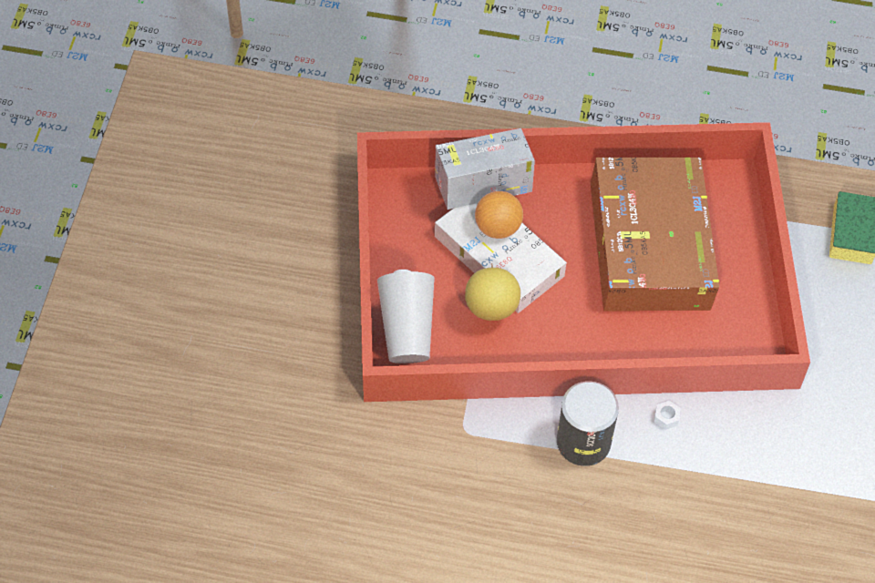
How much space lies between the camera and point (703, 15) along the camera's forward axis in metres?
3.967

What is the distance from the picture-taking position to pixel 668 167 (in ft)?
8.665

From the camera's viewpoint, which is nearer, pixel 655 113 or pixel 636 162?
pixel 636 162

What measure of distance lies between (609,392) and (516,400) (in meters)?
0.165

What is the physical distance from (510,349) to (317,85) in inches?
21.28

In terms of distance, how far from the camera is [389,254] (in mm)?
2634

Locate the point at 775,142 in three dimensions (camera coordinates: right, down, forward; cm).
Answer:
(69.5, -30.7, 379.3)

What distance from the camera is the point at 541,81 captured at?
386.6 cm

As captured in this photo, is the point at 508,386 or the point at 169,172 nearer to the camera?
the point at 508,386

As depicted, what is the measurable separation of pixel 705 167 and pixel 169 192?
0.789 m

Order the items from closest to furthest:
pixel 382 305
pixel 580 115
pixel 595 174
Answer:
pixel 382 305
pixel 595 174
pixel 580 115

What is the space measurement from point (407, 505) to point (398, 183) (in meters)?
0.514

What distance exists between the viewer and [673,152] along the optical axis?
271.0cm

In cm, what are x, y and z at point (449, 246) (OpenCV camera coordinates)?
(1.8, -6.4, 263.0)

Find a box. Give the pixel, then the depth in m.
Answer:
[484, 168], 2.582 m

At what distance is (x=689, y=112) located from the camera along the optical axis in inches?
150.77

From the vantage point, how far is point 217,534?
2408mm

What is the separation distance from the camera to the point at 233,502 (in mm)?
2433
